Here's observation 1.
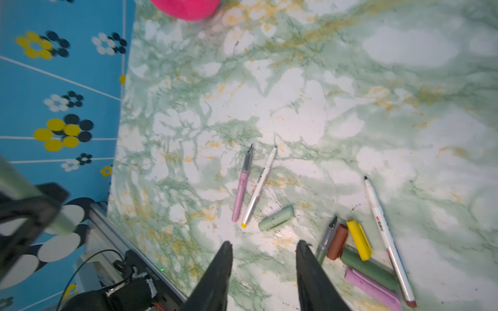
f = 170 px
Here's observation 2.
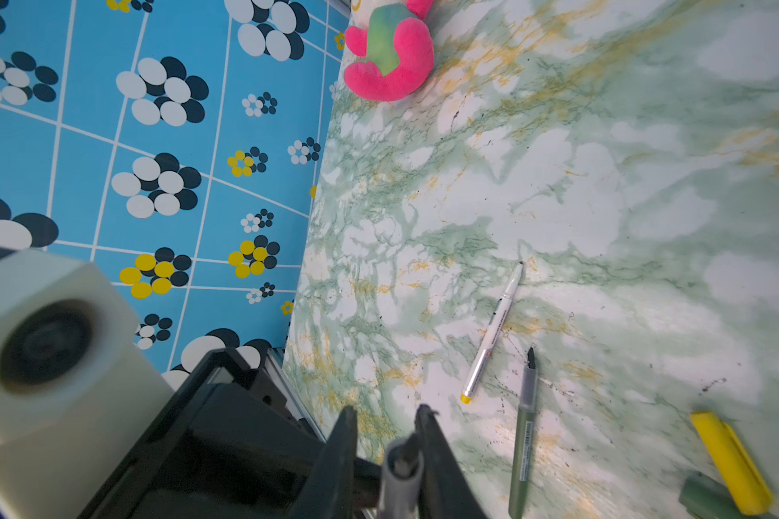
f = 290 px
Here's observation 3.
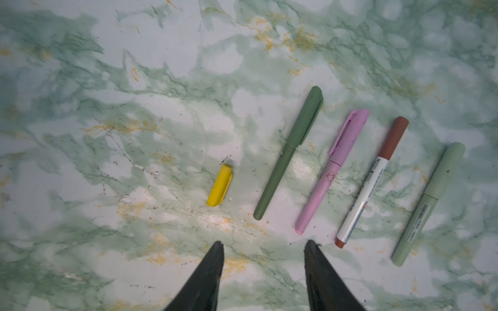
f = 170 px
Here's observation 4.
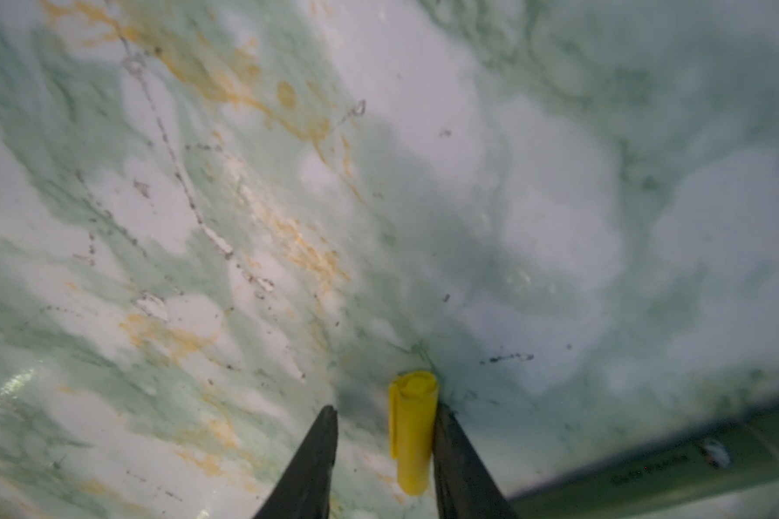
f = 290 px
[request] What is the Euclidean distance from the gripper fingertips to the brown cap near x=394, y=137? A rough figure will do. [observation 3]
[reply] 17 centimeters in a straight line.
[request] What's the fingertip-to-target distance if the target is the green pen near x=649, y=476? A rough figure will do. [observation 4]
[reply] Around 8 centimeters, I'd say.
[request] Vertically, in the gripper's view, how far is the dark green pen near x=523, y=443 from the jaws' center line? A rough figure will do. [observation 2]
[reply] Moving 13 centimeters down aligns it.
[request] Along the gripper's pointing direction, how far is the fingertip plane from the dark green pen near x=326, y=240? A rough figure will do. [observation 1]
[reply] 8 centimeters or so.
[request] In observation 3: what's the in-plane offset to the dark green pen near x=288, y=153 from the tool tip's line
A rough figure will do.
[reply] Move 3 centimeters right and 1 centimeter up to align with the dark green pen near x=288, y=153.
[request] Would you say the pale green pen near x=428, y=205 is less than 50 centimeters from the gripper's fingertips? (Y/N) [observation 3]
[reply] Y
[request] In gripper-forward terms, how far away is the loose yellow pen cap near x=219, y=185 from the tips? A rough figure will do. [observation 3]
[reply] Estimated 8 centimeters.
